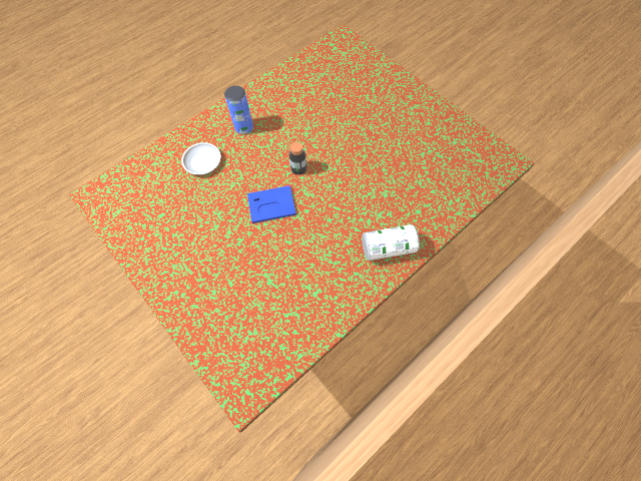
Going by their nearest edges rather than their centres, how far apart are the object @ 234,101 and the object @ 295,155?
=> 16.4 centimetres
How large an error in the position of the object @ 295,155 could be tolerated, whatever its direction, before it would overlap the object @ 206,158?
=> 18.8 centimetres
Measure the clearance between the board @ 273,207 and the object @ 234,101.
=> 19.9 centimetres
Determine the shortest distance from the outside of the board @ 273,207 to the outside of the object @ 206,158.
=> 11.7 centimetres
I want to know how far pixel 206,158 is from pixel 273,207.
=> 24.8 centimetres
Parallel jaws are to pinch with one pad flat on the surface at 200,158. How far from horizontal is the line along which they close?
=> 89°
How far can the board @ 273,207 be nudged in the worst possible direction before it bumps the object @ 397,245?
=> 17.9 centimetres
